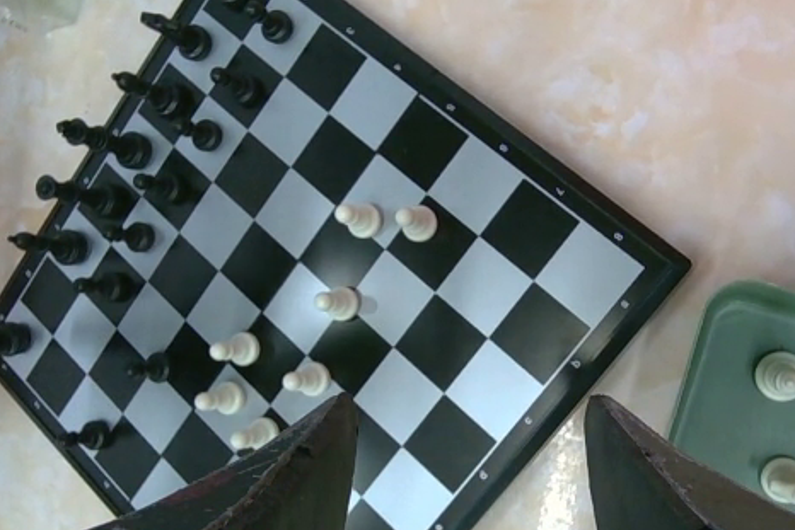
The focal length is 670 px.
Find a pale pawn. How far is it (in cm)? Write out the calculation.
Pixel: (360, 218)
Edge pixels: (338, 220), (381, 220)
Span in pixels = 381 − 338 = 43 px
Actual span ≈ 1.9 cm
Distance = focal length × actual span / span in pixels = 670 × 1.9 / 43 = 29.6 cm
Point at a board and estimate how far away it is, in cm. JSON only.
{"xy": [490, 326], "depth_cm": 28.9}
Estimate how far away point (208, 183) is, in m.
0.332
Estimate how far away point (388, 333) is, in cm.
30.2
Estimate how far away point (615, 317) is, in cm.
27.4
